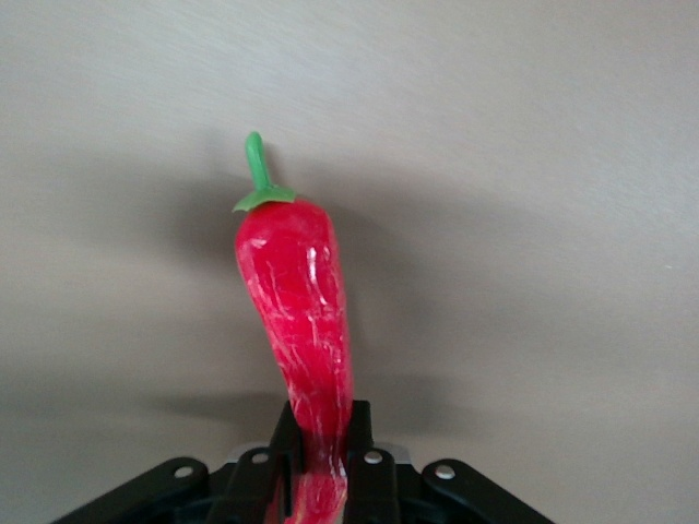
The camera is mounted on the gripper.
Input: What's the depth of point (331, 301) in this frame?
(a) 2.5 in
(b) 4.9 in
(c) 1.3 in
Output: (b) 4.9 in
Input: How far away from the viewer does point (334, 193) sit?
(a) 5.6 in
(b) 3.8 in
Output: (a) 5.6 in
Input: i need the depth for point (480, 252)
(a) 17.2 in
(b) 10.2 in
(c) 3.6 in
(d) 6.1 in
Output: (d) 6.1 in
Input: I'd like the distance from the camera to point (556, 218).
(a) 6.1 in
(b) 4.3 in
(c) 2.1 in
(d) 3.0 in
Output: (a) 6.1 in
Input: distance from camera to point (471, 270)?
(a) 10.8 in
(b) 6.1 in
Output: (b) 6.1 in
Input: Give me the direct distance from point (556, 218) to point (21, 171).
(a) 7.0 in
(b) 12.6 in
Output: (a) 7.0 in
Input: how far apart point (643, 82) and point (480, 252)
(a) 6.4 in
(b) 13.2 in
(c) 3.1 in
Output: (c) 3.1 in
